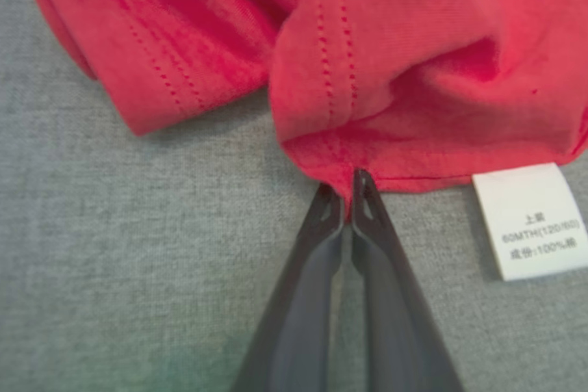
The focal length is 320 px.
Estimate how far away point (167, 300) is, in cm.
7.4
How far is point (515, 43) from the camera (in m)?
0.09
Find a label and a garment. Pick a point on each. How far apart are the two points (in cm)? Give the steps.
Label: pixel (537, 233), depth: about 9.0 cm
Garment: pixel (451, 54), depth: about 7.8 cm
Gap across the image: about 5.5 cm
Depth gap = 9.0 - 7.8 = 1.2 cm
Total distance = sqrt(gap across the image^2 + depth gap^2) = sqrt(5.5^2 + 1.2^2) = 5.6 cm
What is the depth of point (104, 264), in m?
0.07
